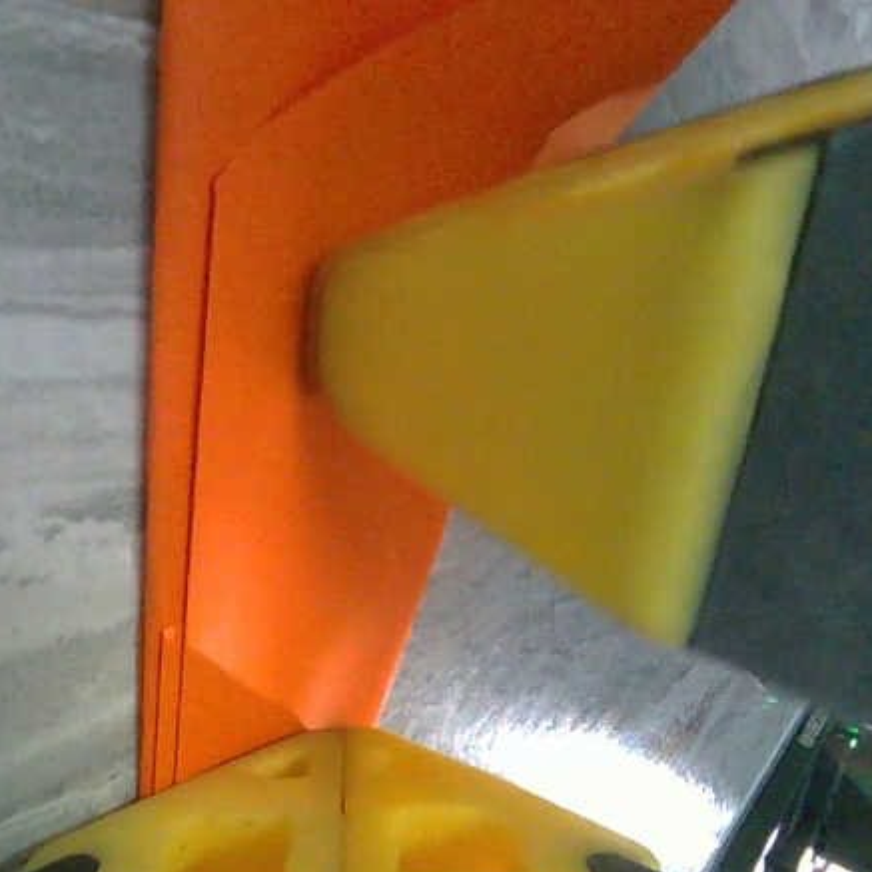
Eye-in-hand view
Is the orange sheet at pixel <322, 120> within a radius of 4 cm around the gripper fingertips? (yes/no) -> No
